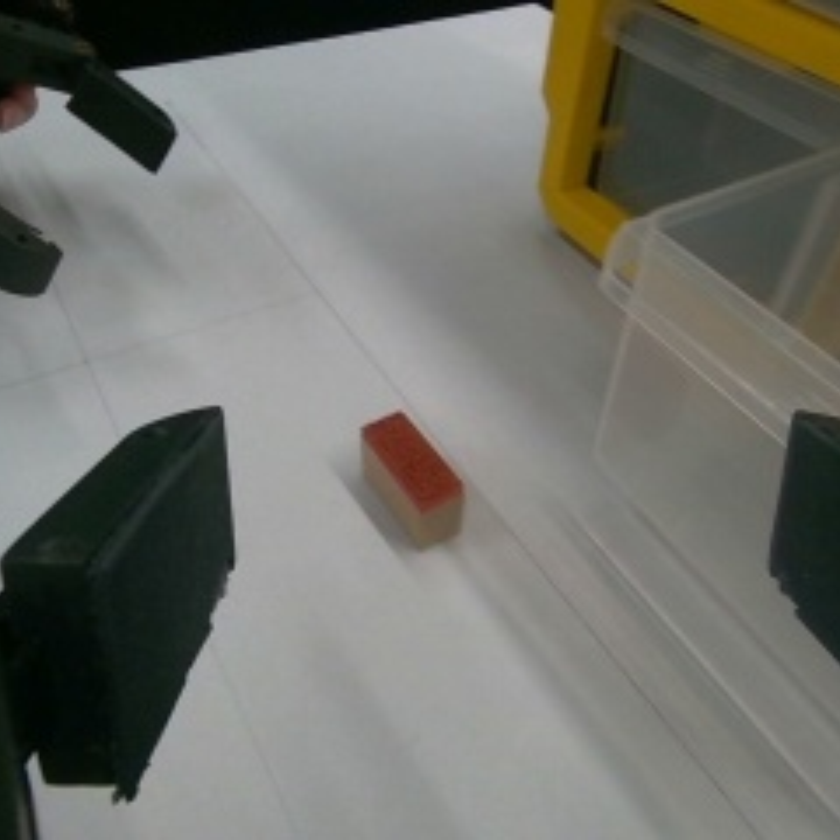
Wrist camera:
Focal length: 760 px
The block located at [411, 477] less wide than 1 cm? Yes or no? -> no
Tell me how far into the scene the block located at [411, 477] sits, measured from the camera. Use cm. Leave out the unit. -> 21.9
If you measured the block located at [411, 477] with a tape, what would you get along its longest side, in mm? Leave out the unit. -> 40
